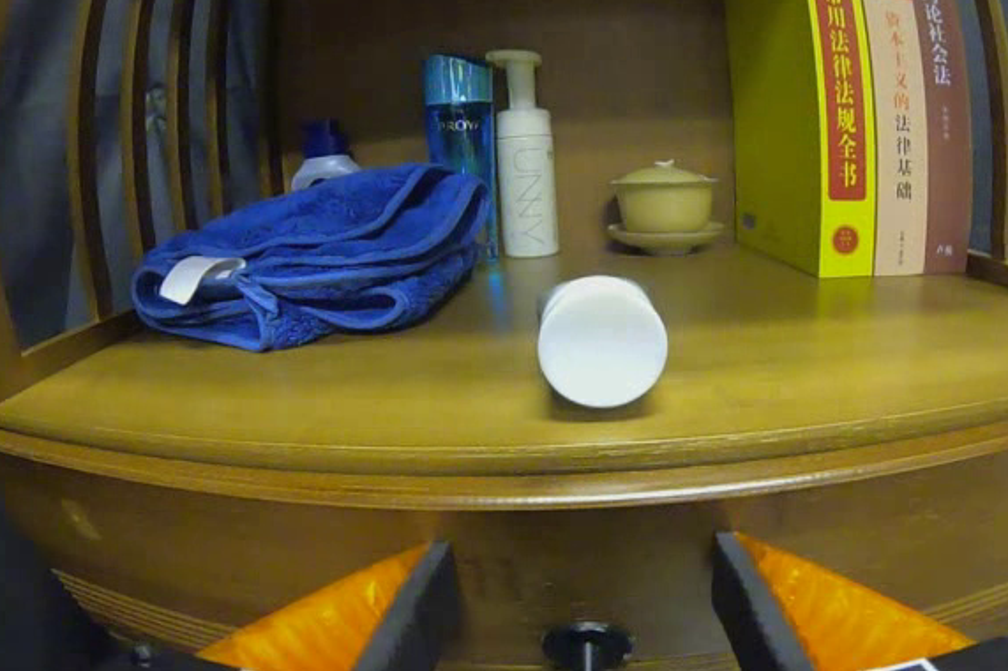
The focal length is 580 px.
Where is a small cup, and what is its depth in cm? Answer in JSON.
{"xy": [597, 315], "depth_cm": 16.4}
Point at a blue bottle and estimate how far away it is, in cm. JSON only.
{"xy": [456, 82], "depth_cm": 39.3}
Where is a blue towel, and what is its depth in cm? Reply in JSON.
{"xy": [362, 244], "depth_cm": 26.2}
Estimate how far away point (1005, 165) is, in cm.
28.2
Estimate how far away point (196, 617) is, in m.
0.152
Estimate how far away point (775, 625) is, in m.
0.096
